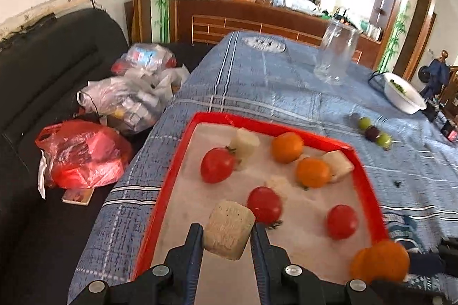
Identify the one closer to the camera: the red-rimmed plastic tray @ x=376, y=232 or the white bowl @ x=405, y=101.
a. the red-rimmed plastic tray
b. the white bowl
a. the red-rimmed plastic tray
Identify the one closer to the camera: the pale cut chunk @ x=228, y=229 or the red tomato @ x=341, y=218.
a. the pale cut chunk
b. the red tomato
a. the pale cut chunk
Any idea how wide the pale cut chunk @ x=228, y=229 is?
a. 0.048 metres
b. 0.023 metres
b. 0.023 metres
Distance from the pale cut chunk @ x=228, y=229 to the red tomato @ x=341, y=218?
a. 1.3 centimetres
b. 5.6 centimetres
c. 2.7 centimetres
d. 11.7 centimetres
d. 11.7 centimetres
